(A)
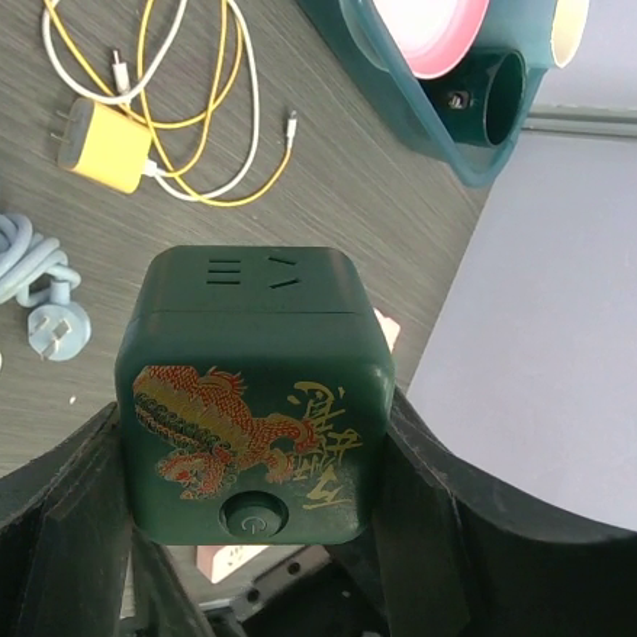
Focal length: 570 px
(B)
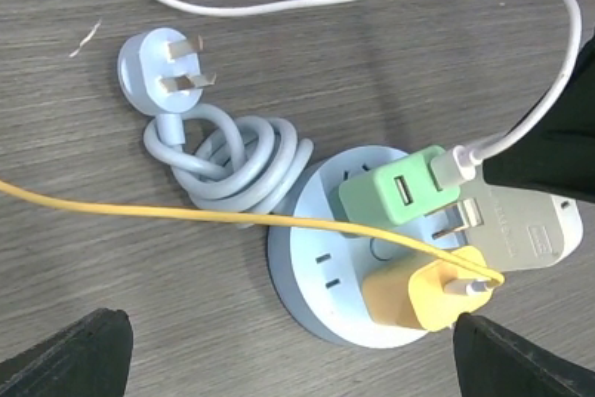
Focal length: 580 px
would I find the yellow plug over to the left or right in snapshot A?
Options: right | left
left
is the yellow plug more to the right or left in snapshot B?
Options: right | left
right
